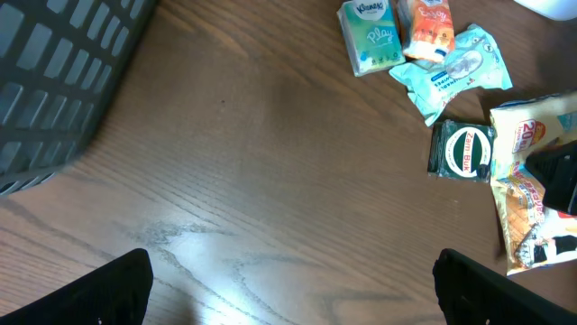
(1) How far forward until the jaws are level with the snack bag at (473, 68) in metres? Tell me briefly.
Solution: Approximately 0.248 metres.
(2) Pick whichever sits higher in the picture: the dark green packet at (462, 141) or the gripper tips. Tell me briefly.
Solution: The dark green packet at (462, 141) is higher in the picture.
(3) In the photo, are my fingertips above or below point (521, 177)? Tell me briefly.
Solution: The fingertips appear below point (521, 177) in the photo.
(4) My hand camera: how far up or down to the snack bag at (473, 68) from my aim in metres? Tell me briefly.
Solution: 0.027 metres up relative to the gripper axis.
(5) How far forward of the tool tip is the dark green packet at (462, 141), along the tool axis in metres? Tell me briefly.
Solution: Estimated 0.229 metres.
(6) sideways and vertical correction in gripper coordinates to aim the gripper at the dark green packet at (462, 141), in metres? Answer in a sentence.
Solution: It's 0.190 metres to the right and 0.048 metres down in the gripper's frame.
